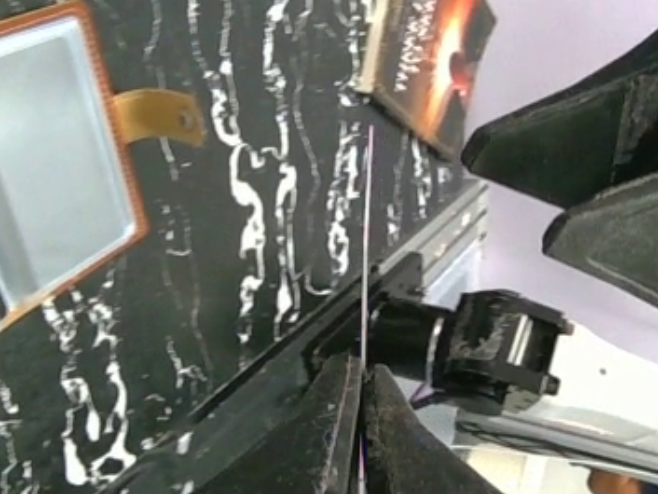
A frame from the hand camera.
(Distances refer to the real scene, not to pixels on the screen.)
Prompt: What is the direct line distance between the spot at pixel (448, 209) and the spot at pixel (299, 230)? Roughly is fine. Tell me briefly.
Response: Around 288 mm, point to point.

Prompt: What is the direct line distance between the spot at pixel (399, 373) and the spot at pixel (304, 135)? Roughly is fine. Tell me briefly.
Response: Around 205 mm, point to point.

Prompt: What is the direct line distance between the spot at pixel (301, 284) and the spot at pixel (151, 220)? Roughly is fine. Tell me briefly.
Response: Around 157 mm, point to point.

Prompt: Estimate the distance from the camera to the spot at pixel (448, 209). Roughly is fine. Answer in a sentence.
Response: I'd say 728 mm.

Prompt: How far does the spot at pixel (299, 230) lie from the point of view of this shot? Roughly is fine. Answer in a sentence.
Response: The depth is 476 mm.

